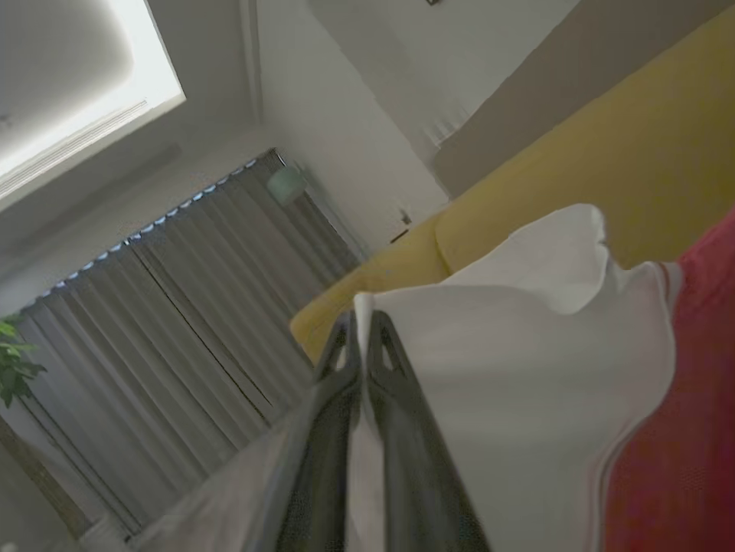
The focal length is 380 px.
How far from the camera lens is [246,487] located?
215.1cm

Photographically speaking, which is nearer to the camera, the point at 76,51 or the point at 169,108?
the point at 76,51

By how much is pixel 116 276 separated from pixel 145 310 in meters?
0.371

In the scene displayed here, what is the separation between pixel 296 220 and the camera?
345.2 centimetres

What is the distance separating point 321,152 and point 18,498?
3009mm

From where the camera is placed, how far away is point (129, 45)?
6.683ft

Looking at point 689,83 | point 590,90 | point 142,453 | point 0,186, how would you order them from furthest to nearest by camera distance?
point 142,453
point 0,186
point 590,90
point 689,83

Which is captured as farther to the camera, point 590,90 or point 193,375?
point 193,375

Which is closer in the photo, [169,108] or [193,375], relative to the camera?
[169,108]

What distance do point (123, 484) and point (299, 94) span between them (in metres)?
3.251

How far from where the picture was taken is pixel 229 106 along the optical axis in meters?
2.942

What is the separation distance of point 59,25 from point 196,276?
1.903 m

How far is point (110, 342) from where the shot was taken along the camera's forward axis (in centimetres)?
297.4

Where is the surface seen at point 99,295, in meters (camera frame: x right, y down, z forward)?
(-2.217, 0.160, 3.001)

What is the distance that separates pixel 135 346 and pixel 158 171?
146.6cm

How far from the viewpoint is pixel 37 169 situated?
7.268 feet

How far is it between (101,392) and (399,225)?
274.2cm

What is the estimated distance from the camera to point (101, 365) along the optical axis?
2.939m

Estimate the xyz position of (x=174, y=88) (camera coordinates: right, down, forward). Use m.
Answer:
(-1.274, -1.237, 2.449)

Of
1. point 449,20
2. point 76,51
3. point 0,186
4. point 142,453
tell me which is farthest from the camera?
point 142,453

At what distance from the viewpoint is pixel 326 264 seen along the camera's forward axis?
3456 millimetres

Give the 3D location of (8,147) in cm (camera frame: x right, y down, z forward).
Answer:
(-206.5, -74.2, 204.5)

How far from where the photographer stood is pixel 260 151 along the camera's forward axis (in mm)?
3427
